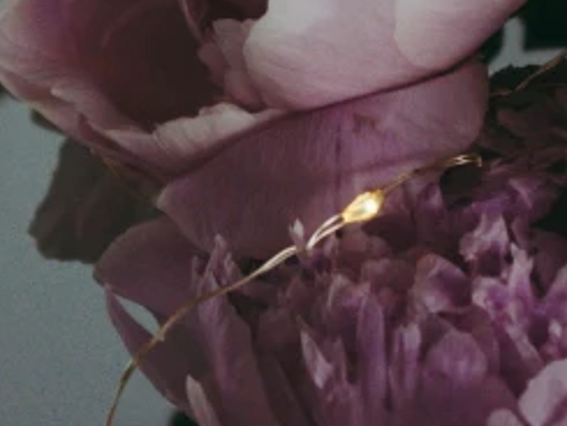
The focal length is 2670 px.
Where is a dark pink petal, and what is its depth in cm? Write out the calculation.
Location: (325, 160)
Endpoints: (179, 223), (487, 91)
Size in the image = √((487 - 179)² + (223 - 91)²) = 335 px
True size ≈ 6.2 cm
Distance = focal length · true size / size in the image = 2670 · 6.2 / 335 = 49.4 cm
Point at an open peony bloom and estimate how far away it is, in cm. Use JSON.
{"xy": [494, 371], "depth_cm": 48.3}
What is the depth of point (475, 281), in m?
0.491
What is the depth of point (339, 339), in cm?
48.6
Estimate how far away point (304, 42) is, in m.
0.478
